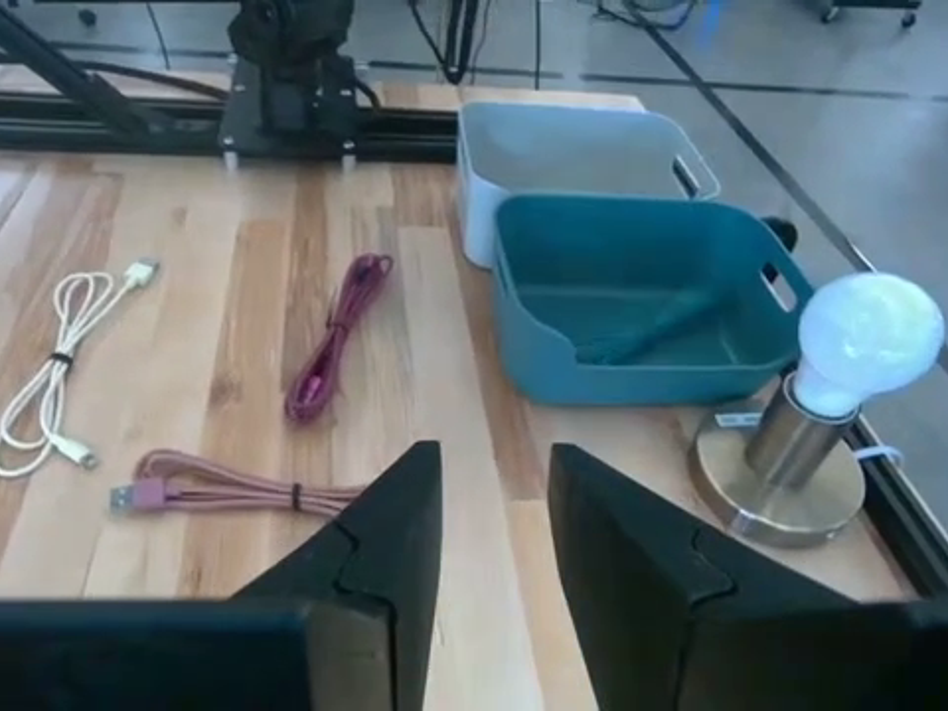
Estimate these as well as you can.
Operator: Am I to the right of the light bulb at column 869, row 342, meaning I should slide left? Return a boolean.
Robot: false
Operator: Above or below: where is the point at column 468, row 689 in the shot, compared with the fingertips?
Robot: below
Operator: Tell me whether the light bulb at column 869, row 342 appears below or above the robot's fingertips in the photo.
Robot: above
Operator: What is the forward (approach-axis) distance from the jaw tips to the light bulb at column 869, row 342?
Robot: about 7.1 in
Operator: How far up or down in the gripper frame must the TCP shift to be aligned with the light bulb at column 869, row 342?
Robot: down by 1.6 in
